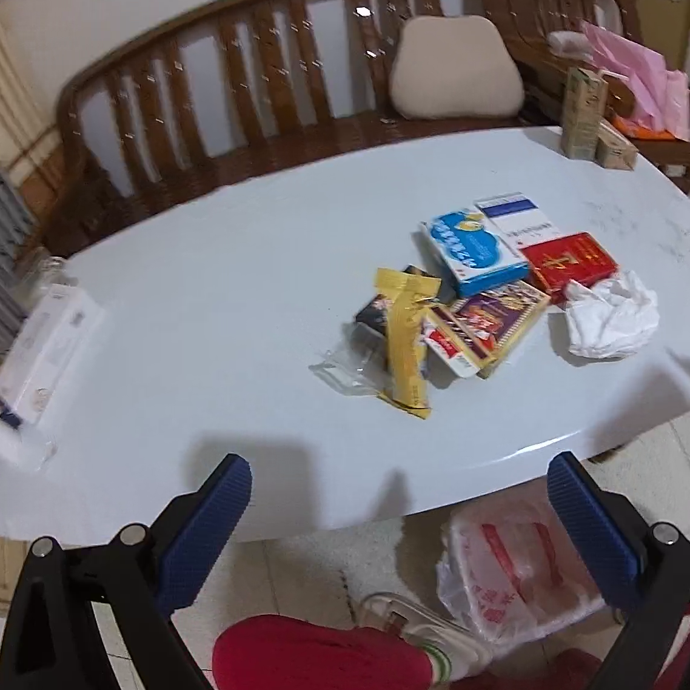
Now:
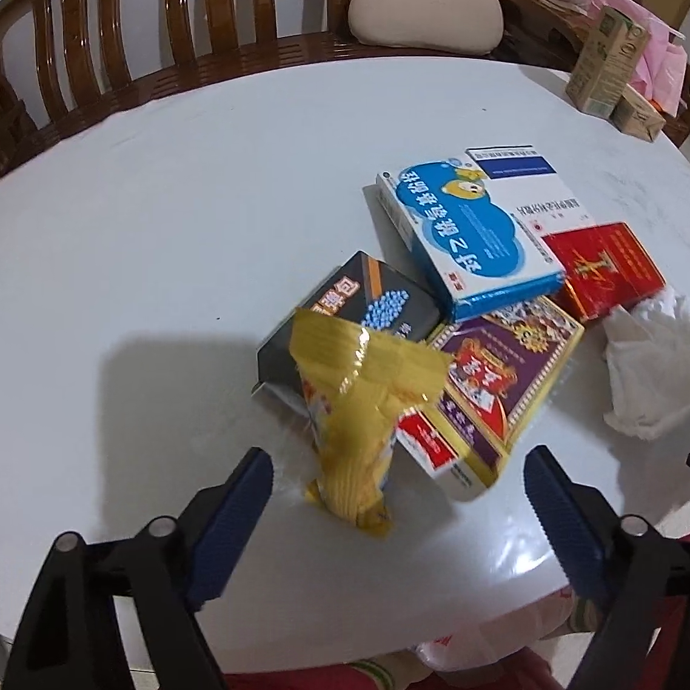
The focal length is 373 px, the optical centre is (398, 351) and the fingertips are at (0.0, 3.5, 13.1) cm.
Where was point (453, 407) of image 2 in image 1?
[458, 329]
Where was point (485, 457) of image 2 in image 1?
[478, 354]
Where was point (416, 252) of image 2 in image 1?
[442, 264]
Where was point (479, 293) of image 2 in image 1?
[473, 276]
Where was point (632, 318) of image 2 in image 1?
[585, 288]
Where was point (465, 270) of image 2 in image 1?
[467, 266]
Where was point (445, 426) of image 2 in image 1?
[453, 336]
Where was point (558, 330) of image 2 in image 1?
[530, 298]
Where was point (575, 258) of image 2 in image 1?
[544, 258]
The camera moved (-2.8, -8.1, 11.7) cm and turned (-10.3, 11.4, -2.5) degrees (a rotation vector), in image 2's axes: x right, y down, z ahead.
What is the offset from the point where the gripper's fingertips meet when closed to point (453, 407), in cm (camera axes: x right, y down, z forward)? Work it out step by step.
Match in image 1: (458, 329)
Lens distortion: small
Corrected for the turn = (458, 329) rotated by (10.3, -11.4, 2.5) degrees = (386, 262)
Disparity in y = 262 - 407 = -145 px
Pixels from centre = 262 - 351 = -89 px
Depth = (focal length * move down - pixels from centre * move ahead) / disparity = (373 * (-8.1) - (-89) * 11.7) / (-145) = (-3021.3 - (-1041.3)) / (-145) = -1980 / (-145) = 13.7 cm
Right of the camera = (x - centre x) * depth / focal length = (453 - 398) * 13.7 / 373 = 2.0 cm
Down from the camera = (y - centre y) * depth / focal length = (407 - 351) * 13.7 / 373 = 2.1 cm
From the fingertips = (right, down, depth) - fingertips = (2.0, 2.1, 13.7) - (0.0, 3.5, 13.1) = (2.0, -1.4, 0.6) cm
Between the fingers? maybe
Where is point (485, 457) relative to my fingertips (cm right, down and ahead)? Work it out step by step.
Match in image 1: (478, 354)
Lens distortion: small
Corrected for the turn = (478, 354) rotated by (10.3, -11.4, 2.5) degrees = (404, 289)
Disparity in y = 289 - 457 = -168 px
Pixels from centre = 289 - 351 = -62 px
Depth = (focal length * move down - pixels from centre * move ahead) / disparity = (373 * (-8.1) - (-62) * 11.7) / (-168) = (-3021.3 - (-725.4)) / (-168) = -2295.9 / (-168) = 13.7 cm
Right of the camera: about 3.4 cm
Down from the camera: about 4.1 cm
From the fingertips = (right, down, depth) - fingertips = (3.4, 4.1, 13.7) - (0.0, 3.5, 13.1) = (3.4, 0.6, 0.6) cm
Between the fingers? maybe
